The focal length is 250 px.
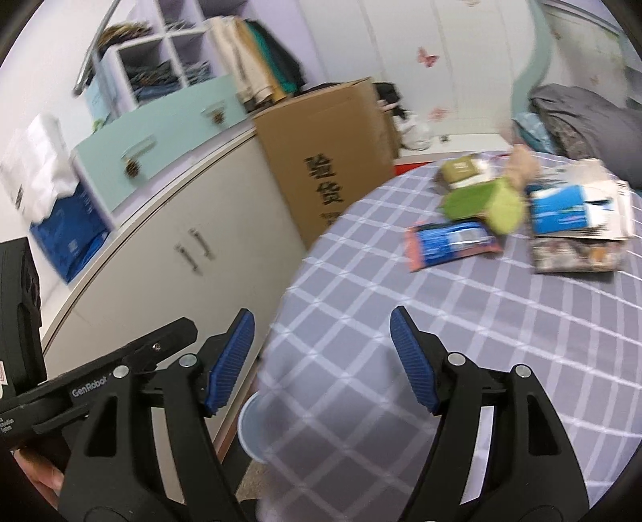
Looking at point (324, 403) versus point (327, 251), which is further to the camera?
point (327, 251)

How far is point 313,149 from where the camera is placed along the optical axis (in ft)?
2.836

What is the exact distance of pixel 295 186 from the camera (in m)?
1.008

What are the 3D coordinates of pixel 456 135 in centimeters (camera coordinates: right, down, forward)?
(78.1, -65.6, 119.1)

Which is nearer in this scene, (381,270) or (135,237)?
(381,270)

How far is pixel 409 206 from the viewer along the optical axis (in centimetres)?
27.6

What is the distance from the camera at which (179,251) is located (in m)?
0.634

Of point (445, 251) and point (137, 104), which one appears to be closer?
point (445, 251)

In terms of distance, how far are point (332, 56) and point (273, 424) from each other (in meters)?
1.581

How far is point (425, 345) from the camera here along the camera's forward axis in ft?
0.278

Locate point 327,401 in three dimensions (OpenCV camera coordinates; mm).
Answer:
(3, 101, 141)

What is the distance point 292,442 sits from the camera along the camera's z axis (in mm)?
122

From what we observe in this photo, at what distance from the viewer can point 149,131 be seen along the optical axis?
0.579 m

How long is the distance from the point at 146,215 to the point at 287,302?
55.2cm

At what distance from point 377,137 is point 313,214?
1.427ft

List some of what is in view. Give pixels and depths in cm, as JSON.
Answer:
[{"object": "green packet", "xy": [481, 204], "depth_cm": 19.3}]

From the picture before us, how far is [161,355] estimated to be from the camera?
11.3 centimetres

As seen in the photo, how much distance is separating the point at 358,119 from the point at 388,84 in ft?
1.980
